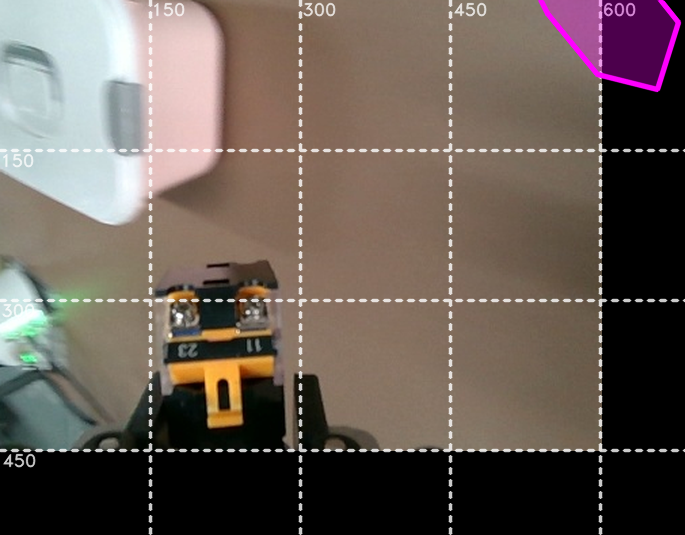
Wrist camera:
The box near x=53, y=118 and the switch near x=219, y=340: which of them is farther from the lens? the box
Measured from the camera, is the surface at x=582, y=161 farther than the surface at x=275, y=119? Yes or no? no
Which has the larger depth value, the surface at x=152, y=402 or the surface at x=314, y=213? the surface at x=314, y=213
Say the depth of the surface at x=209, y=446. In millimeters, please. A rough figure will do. 136 millimetres
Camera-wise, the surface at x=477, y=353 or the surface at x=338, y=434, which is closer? the surface at x=338, y=434
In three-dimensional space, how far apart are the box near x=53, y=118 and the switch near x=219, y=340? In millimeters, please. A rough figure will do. 466 millimetres
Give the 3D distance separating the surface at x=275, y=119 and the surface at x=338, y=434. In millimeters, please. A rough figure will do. 452 millimetres
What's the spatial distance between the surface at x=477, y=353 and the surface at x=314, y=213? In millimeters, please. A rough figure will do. 206 millimetres
